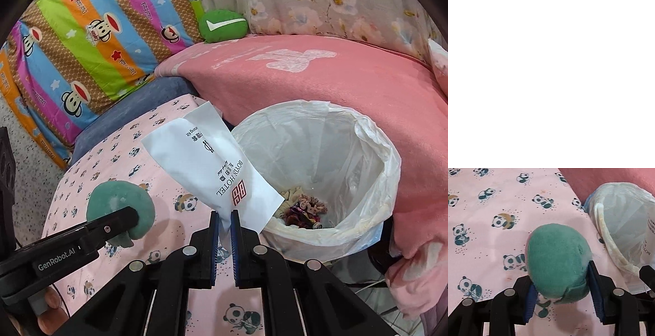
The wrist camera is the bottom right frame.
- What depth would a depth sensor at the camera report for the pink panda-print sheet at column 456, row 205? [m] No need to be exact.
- 0.20m.
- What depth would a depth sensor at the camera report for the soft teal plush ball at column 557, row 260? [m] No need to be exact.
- 0.09m.
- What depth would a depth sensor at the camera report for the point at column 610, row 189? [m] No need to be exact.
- 0.28m.
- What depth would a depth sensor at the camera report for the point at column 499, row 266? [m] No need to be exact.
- 0.19m.
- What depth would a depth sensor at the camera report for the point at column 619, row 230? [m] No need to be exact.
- 0.44m.
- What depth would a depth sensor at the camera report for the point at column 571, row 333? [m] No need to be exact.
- 0.17m.
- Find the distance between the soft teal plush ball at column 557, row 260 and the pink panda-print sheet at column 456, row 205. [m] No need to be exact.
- 0.22m.
